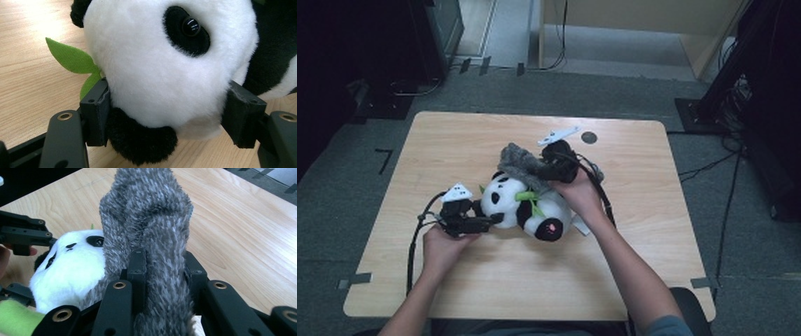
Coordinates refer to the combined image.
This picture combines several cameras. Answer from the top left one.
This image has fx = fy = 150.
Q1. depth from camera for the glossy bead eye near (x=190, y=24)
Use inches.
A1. 3.4 in

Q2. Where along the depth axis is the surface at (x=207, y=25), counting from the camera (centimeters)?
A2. 8.7 cm

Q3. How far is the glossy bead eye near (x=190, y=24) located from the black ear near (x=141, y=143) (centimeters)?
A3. 7.4 cm

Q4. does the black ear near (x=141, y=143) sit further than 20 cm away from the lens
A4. no

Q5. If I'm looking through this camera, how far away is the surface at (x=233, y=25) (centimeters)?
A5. 8.6 cm

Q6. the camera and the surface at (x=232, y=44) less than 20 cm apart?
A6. yes

